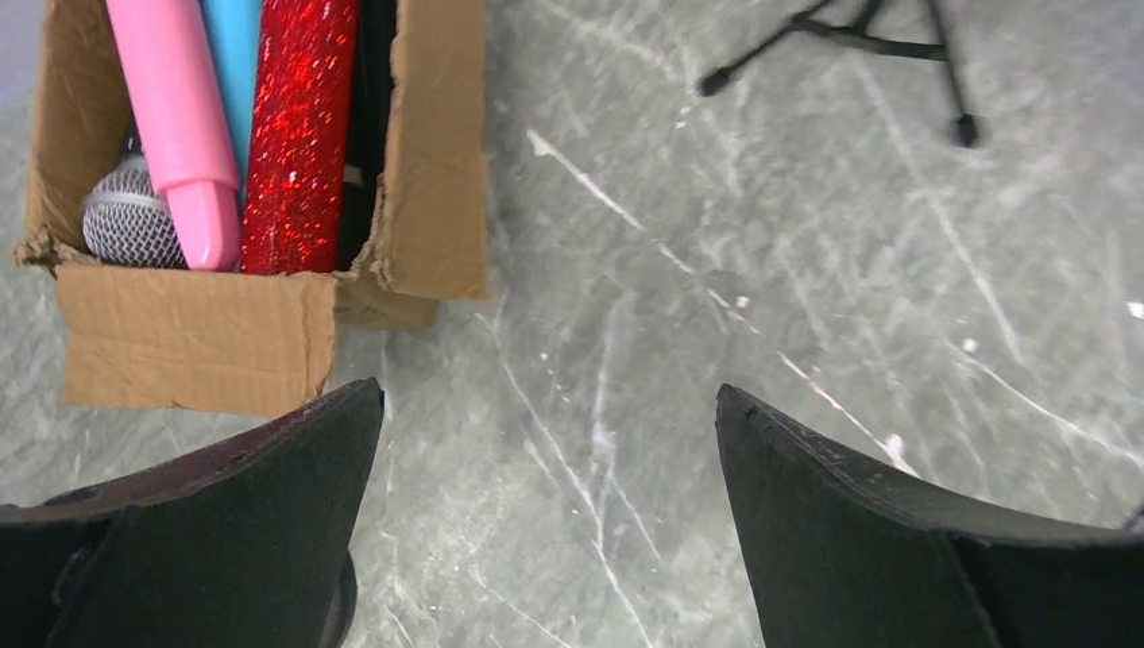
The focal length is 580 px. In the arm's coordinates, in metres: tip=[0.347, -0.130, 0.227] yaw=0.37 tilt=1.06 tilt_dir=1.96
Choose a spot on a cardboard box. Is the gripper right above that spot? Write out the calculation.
Cardboard box: pixel (196, 340)
Where the gripper would land: (574, 414)
Gap right in the image: about -0.155 m
Gap up in the image: about 0.026 m
Image right, in the arm's axes = (cos(yaw), sin(yaw)) = (cos(0.37), sin(0.37)) = (0.932, 0.362)
Image up, in the arm's axes = (-sin(yaw), cos(yaw)) = (-0.362, 0.932)
Move = gap right * image right + gap up * image up = -0.155 * (0.932, 0.362) + 0.026 * (-0.362, 0.932) = (-0.154, -0.032) m
New position = tip + move = (0.347, -0.130) + (-0.154, -0.032) = (0.193, -0.162) m
Length of the move = sqrt((-0.154)^2 + (-0.032)^2) = 0.157 m
Lined up (within 0.02 m)? 0.157 >= 0.02, so no
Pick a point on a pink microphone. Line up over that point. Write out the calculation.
Pink microphone: pixel (173, 57)
Where the gripper would land: (574, 414)
Gap right in the image: about -0.162 m
Gap up in the image: about 0.140 m
Image right, in the arm's axes = (cos(yaw), sin(yaw)) = (cos(0.37), sin(0.37)) = (0.932, 0.362)
Image up, in the arm's axes = (-sin(yaw), cos(yaw)) = (-0.362, 0.932)
Move = gap right * image right + gap up * image up = -0.162 * (0.932, 0.362) + 0.140 * (-0.362, 0.932) = (-0.202, 0.072) m
New position = tip + move = (0.347, -0.130) + (-0.202, 0.072) = (0.145, -0.058) m
Length of the move = sqrt((-0.202)^2 + 0.072^2) = 0.214 m
Lined up already (within 0.02 m)? 0.214 >= 0.02, so no
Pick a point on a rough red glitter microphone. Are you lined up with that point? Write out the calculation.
Rough red glitter microphone: pixel (296, 172)
Where the gripper would land: (574, 414)
Gap right in the image: about -0.116 m
Gap up in the image: about 0.097 m
Image right, in the arm's axes = (cos(yaw), sin(yaw)) = (cos(0.37), sin(0.37)) = (0.932, 0.362)
Image up, in the arm's axes = (-sin(yaw), cos(yaw)) = (-0.362, 0.932)
Move = gap right * image right + gap up * image up = -0.116 * (0.932, 0.362) + 0.097 * (-0.362, 0.932) = (-0.143, 0.048) m
New position = tip + move = (0.347, -0.130) + (-0.143, 0.048) = (0.204, -0.082) m
Length of the move = sqrt((-0.143)^2 + 0.048^2) = 0.151 m
Lined up (within 0.02 m)? 0.151 >= 0.02, so no
